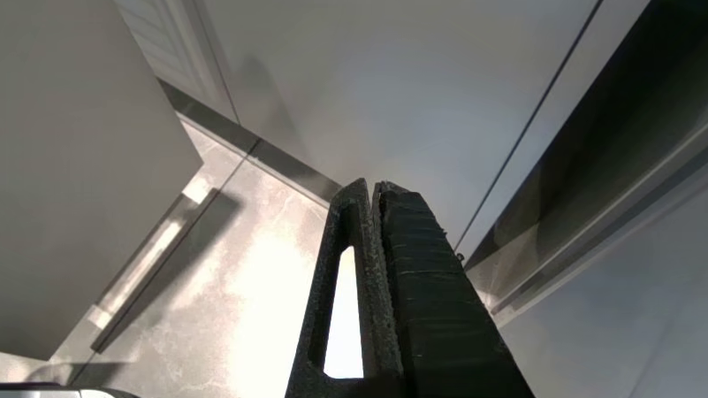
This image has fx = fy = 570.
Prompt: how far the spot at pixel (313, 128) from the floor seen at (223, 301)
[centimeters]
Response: As the crow flies, the spot at pixel (313, 128) to the floor seen at (223, 301) is 29.1 cm.

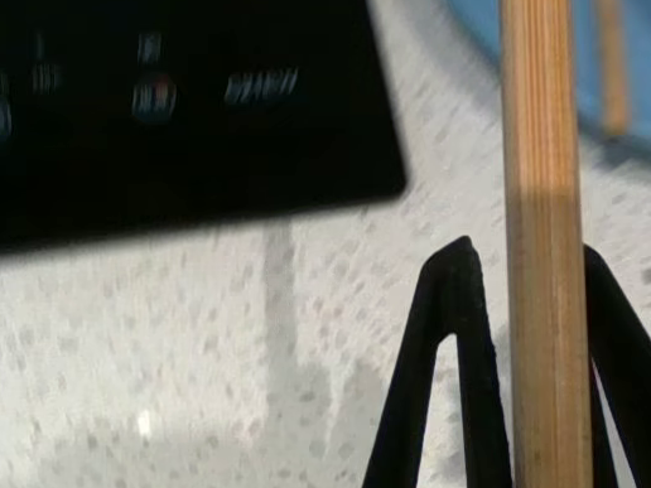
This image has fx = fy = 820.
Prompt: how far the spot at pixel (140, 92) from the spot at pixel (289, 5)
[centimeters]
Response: As the crow flies, the spot at pixel (140, 92) to the spot at pixel (289, 5) is 5.3 cm.

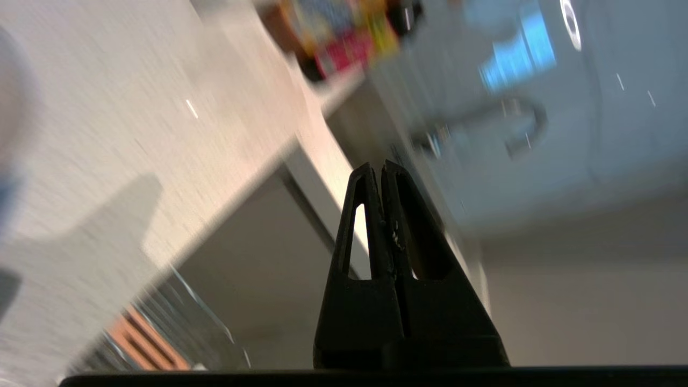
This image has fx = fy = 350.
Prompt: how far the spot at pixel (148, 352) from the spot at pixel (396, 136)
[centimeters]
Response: As the crow flies, the spot at pixel (148, 352) to the spot at pixel (396, 136) is 73.5 cm.

